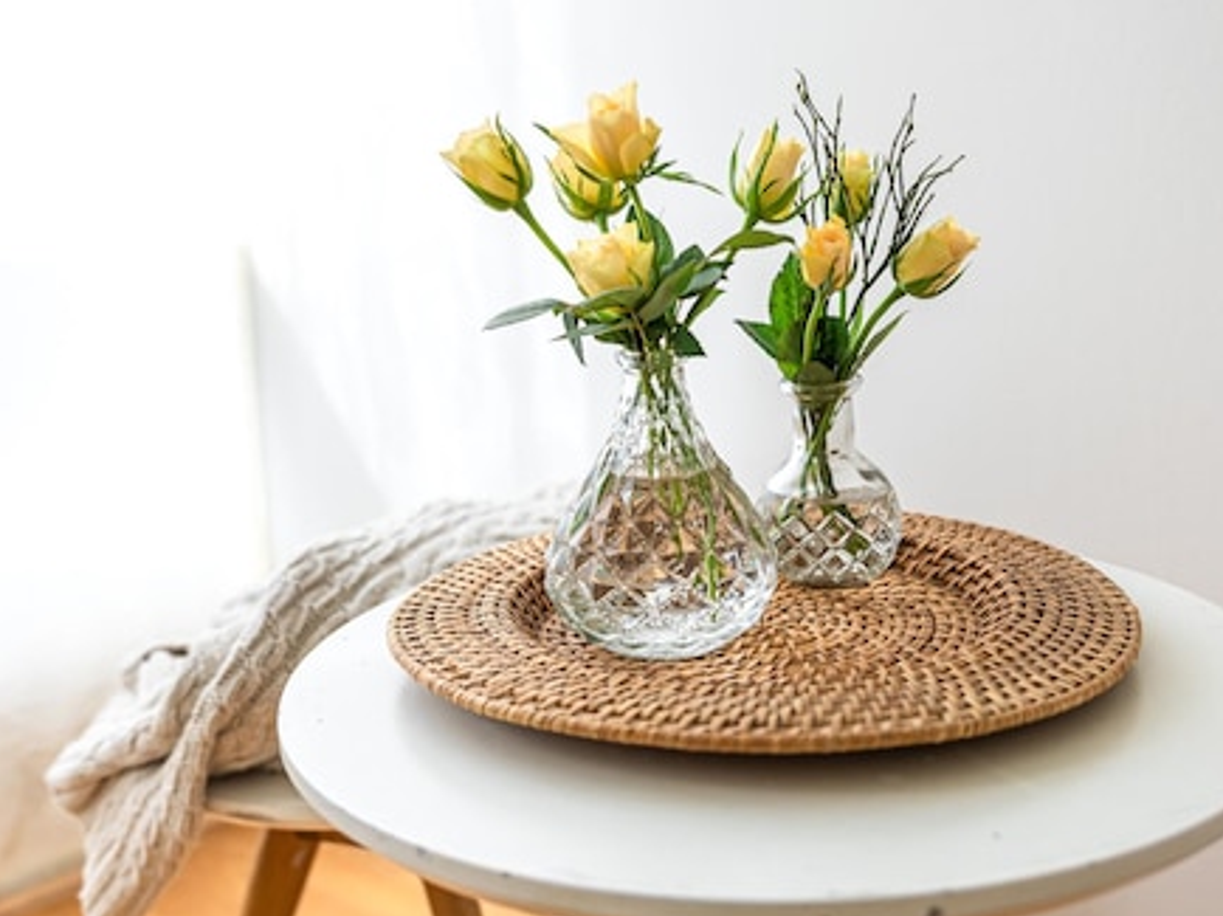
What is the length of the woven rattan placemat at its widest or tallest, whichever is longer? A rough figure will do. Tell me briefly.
I make the woven rattan placemat about 35 centimetres.

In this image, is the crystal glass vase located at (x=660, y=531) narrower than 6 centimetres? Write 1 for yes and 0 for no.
0

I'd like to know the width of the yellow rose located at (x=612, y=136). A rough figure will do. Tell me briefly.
Just about 5 centimetres.

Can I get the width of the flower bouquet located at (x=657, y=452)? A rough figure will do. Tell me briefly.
Looks like 15 centimetres.

